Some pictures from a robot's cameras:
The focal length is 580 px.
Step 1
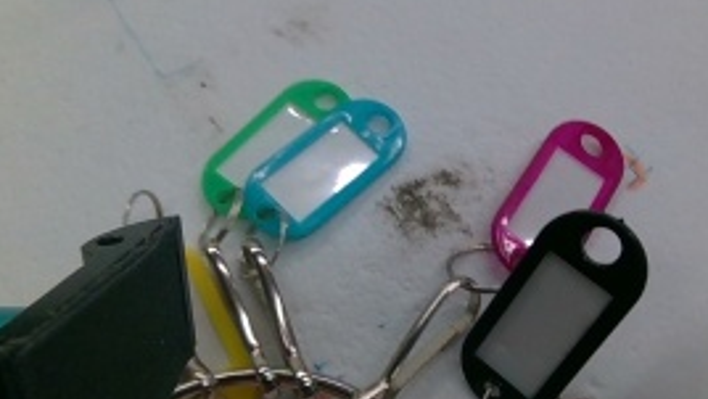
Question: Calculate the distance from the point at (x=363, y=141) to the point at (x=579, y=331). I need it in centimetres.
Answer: 7.3

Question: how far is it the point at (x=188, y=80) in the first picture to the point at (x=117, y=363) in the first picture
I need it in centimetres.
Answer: 11.5

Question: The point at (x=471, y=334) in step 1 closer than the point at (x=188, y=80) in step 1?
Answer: yes

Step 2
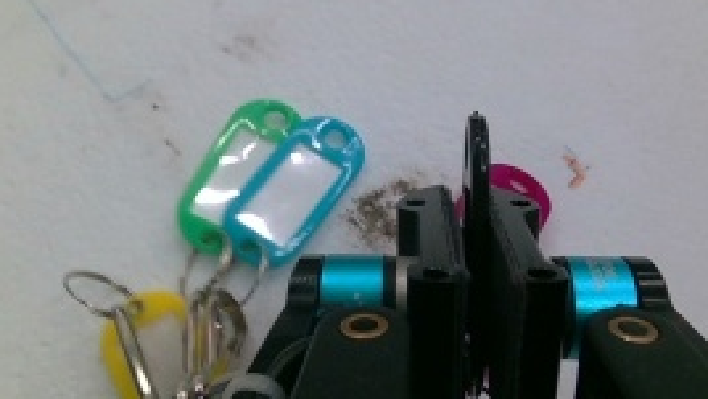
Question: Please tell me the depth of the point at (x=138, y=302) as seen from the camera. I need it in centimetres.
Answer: 14.4

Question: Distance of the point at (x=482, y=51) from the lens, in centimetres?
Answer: 18.1

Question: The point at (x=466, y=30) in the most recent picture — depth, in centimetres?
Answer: 18.5

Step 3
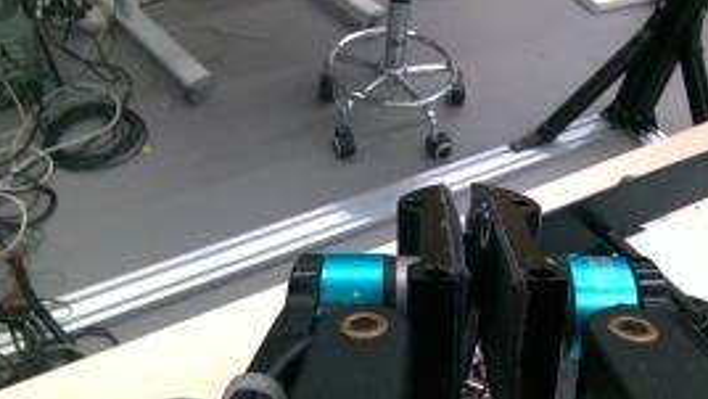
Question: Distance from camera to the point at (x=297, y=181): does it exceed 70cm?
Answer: yes

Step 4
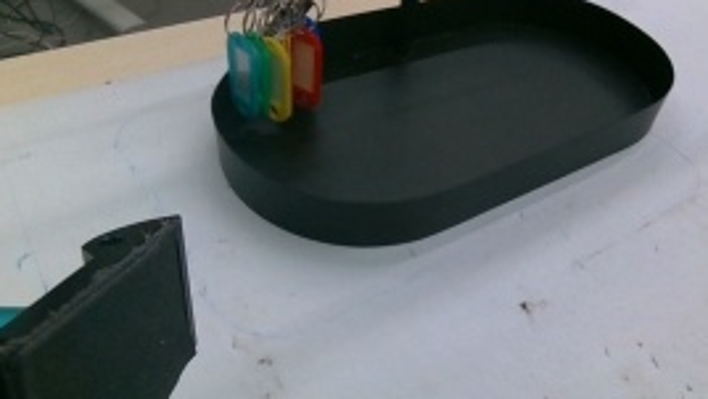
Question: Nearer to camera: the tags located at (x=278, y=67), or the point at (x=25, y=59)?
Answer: tags located at (x=278, y=67)

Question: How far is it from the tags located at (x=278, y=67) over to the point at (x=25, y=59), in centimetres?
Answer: 20.6

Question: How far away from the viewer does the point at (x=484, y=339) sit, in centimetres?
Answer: 23.8

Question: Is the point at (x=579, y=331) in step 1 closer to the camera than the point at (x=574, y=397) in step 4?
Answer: yes

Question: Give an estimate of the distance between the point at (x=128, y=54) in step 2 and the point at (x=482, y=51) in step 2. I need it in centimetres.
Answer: 10.9

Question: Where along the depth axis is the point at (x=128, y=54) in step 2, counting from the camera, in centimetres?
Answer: 18.2

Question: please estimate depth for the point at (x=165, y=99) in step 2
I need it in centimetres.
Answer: 17.4

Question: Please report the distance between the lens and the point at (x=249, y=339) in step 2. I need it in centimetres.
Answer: 13.9

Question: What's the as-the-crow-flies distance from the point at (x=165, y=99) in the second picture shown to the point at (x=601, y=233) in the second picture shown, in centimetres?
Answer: 13.0

